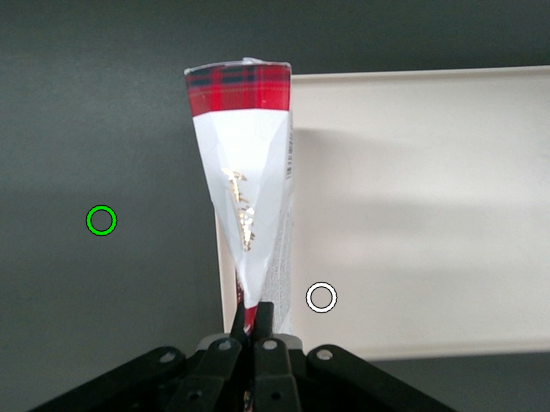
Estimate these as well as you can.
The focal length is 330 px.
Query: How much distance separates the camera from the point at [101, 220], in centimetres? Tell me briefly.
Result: Maybe 30.7 cm.
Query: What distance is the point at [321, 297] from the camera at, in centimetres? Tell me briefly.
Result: Estimated at 32.1 cm.
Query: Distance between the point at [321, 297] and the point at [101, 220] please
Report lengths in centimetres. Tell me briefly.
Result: Somewhere around 21.9 cm.
